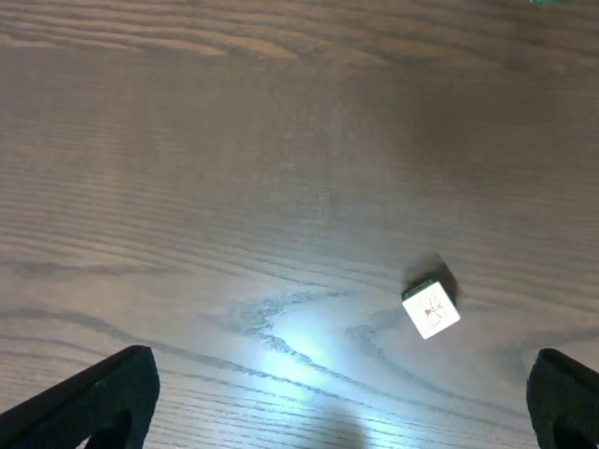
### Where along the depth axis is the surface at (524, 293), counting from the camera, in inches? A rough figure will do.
I'd estimate 11 in.

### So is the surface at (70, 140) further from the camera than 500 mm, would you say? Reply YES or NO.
NO.

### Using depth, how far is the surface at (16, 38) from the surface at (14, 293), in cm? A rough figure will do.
The distance is about 23 cm.

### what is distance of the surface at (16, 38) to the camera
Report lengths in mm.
It's about 385 mm away.

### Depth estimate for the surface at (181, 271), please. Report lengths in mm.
About 349 mm.

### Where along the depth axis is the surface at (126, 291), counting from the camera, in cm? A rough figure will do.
Maybe 36 cm.

